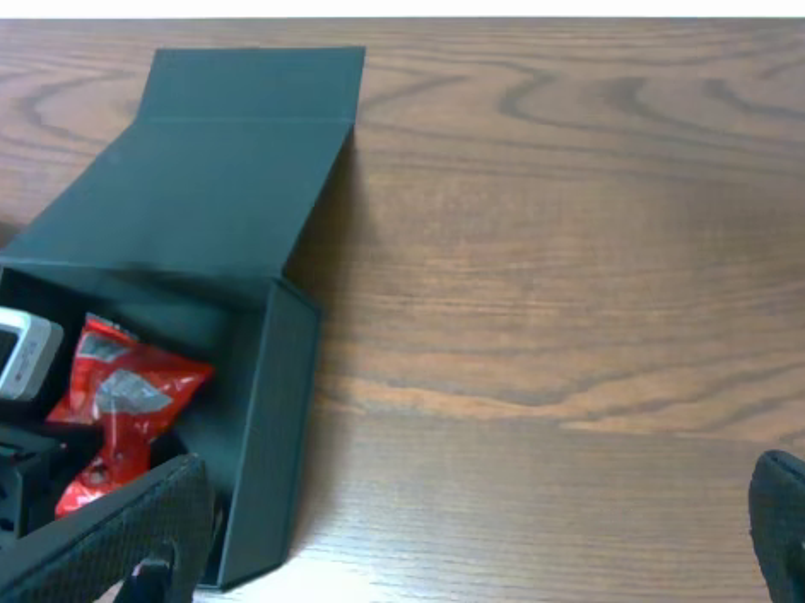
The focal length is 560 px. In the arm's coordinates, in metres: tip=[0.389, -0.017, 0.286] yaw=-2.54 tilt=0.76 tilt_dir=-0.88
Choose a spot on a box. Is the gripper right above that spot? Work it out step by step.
Box: at (158, 246)
Spot straight below the gripper: (514, 487)
Offset right in the image ≈ -0.232 m
Offset up in the image ≈ 0.150 m
Image right, in the arm's axes = (cos(yaw), sin(yaw)) = (cos(-2.54), sin(-2.54)) = (-0.824, -0.566)
Image up, in the arm's axes = (-sin(yaw), cos(yaw)) = (0.566, -0.824)
Move = offset right * image right + offset up * image up = -0.232 * (-0.824, -0.566) + 0.150 * (0.566, -0.824) = (0.276, 0.008) m
Goal = tip + move = (0.389, -0.017) + (0.276, 0.008) = (0.665, -0.009) m
Distance to move = sqrt(0.276^2 + 0.008^2) = 0.276 m
Lined up (within 0.02 m)? 0.276 >= 0.02, so no
